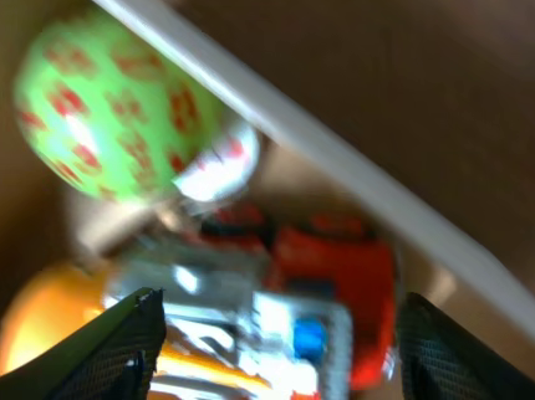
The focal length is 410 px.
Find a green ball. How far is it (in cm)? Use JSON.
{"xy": [120, 118], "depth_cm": 12.1}
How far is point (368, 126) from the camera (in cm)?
18.1
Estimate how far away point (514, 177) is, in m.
0.173
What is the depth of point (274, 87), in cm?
18.6
